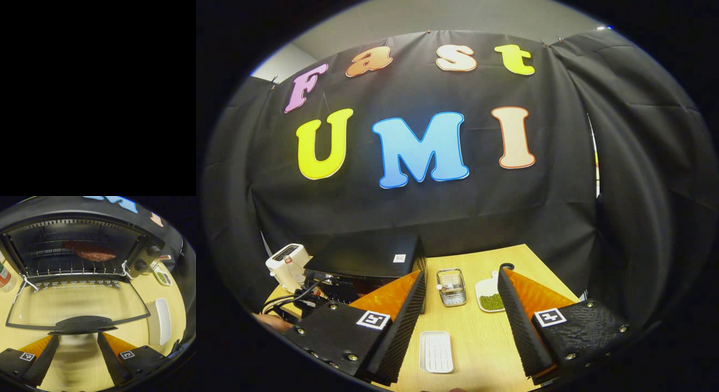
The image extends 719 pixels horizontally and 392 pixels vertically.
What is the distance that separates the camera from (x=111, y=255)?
0.185 meters

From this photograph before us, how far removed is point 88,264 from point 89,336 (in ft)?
0.605

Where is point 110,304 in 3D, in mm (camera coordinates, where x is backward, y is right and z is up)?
(-201, 29, -26)

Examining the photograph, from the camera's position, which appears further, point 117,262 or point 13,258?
point 117,262

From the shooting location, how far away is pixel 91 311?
0.181 m

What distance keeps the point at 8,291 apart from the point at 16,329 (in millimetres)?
130

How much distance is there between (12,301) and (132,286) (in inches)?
13.18

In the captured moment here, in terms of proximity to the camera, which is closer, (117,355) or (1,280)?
(117,355)

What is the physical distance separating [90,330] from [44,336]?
0.101m

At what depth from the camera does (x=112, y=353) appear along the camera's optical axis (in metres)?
0.080

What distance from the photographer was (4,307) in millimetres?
124

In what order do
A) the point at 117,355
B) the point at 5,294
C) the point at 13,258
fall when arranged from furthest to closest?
the point at 5,294 → the point at 13,258 → the point at 117,355

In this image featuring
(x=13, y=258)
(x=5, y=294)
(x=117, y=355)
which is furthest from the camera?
(x=5, y=294)

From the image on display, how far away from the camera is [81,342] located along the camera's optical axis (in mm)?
149

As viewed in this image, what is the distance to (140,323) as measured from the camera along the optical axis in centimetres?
20.2

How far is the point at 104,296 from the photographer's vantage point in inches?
8.19

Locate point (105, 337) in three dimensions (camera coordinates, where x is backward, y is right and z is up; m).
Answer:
(-0.124, 0.017, -0.078)

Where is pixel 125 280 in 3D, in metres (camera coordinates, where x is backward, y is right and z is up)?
(-0.237, 0.080, 0.043)

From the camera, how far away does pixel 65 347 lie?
0.135 meters

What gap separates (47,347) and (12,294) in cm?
19.4

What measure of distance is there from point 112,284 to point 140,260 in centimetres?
10.6

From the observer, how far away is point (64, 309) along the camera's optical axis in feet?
0.555

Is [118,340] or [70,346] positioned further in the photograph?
[70,346]
